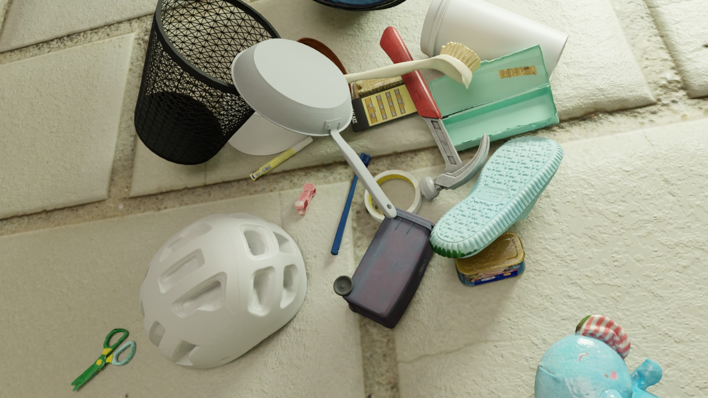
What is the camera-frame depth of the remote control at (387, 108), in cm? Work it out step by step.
Edge pixels: (351, 126), (415, 106)
True size across the view ≈ 12.0 cm
Size in pixels = √((415 - 351)² + (126 - 106)²) = 67 px
Focal length ≈ 510 px
Distance = focal length × true size / size in pixels = 510 × 12.0 / 67 = 91.3 cm
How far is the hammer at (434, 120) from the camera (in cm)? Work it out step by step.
Edge pixels: (389, 26), (436, 197)
True size across the view ≈ 29.4 cm
Size in pixels = √((436 - 389)² + (197 - 26)²) = 177 px
Distance = focal length × true size / size in pixels = 510 × 29.4 / 177 = 84.7 cm
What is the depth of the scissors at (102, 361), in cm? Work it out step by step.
Edge pixels: (121, 328), (75, 391)
True size across the view ≈ 13.2 cm
Size in pixels = √((121 - 75)² + (391 - 328)²) = 78 px
Distance = focal length × true size / size in pixels = 510 × 13.2 / 78 = 86.3 cm
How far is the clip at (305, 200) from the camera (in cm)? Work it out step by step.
Edge pixels: (313, 184), (298, 214)
True size across the view ≈ 5.7 cm
Size in pixels = √((313 - 298)² + (214 - 184)²) = 34 px
Distance = focal length × true size / size in pixels = 510 × 5.7 / 34 = 85.5 cm
